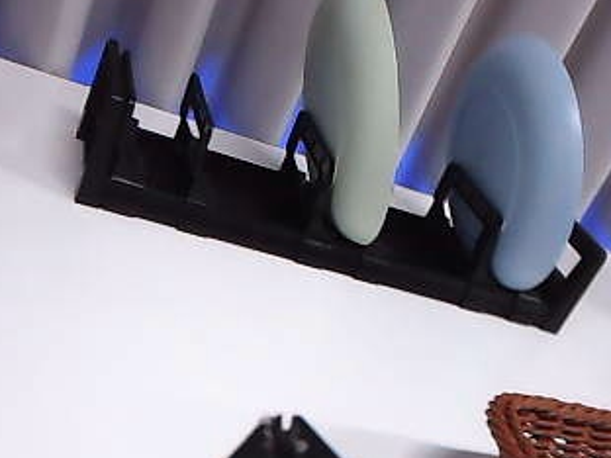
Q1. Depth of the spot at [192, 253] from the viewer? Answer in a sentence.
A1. Looking through the camera, the spot at [192, 253] is about 23 inches away.

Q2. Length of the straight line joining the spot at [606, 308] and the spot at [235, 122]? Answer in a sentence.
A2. The distance separating the spot at [606, 308] and the spot at [235, 122] is roughly 15 inches.

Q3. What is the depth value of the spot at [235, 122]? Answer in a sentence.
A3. The distance between the camera and the spot at [235, 122] comes out to 33 inches.

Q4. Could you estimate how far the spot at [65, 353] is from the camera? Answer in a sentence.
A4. The distance between the camera and the spot at [65, 353] comes out to 17 inches.

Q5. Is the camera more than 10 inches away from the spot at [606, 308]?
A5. yes

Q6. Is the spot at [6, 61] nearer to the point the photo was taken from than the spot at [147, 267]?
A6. no

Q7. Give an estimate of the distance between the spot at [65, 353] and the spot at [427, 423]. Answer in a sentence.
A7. Taking depth into account, the spot at [65, 353] and the spot at [427, 423] are 9 inches apart.

